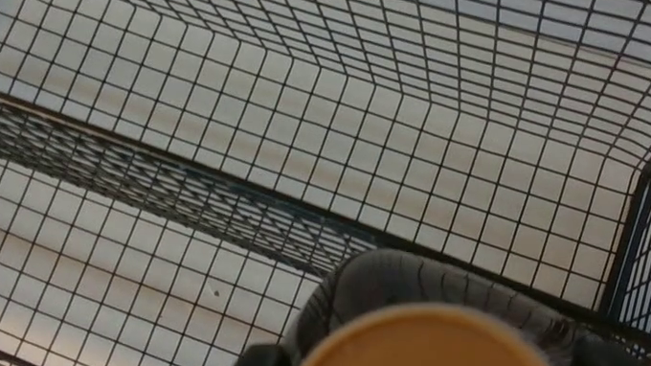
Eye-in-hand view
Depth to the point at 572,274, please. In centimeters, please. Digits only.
38.8
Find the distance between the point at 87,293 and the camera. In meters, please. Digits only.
0.425
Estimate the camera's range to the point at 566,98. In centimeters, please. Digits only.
40.3
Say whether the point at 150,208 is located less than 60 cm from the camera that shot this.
yes
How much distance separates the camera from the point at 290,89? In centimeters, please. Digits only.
43.1
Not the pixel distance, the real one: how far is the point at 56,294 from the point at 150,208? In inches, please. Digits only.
2.4
